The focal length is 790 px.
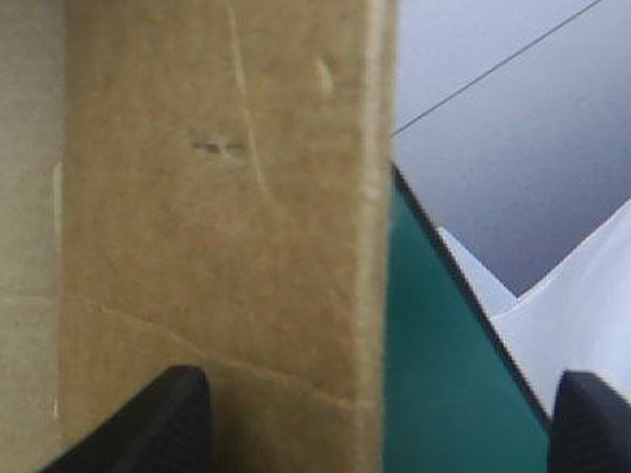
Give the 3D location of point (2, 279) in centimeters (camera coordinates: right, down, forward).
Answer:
(-7.6, 1.0, 20.1)

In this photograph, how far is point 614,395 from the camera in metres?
0.11

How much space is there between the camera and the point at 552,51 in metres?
0.54

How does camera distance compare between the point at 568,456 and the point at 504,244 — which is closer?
the point at 568,456

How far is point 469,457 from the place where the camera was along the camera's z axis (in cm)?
19.7

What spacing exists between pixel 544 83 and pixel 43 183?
423 mm

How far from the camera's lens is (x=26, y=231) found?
19.9 centimetres

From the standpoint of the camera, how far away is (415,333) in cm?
19.4

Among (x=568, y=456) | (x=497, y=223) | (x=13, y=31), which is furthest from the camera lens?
(x=497, y=223)

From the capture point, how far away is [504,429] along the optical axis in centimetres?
19.7

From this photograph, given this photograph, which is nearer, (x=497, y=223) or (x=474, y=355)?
(x=474, y=355)

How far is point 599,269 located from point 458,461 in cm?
19.1

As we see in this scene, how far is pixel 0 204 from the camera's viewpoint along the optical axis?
19.8cm

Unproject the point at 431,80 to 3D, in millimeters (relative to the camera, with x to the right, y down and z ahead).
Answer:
(80, -109, 541)

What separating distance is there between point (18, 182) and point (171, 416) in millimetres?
115

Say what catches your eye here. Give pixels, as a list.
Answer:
- upright box wall (223, 191)

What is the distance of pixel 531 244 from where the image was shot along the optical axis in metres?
0.56

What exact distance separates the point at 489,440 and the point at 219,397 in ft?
0.29
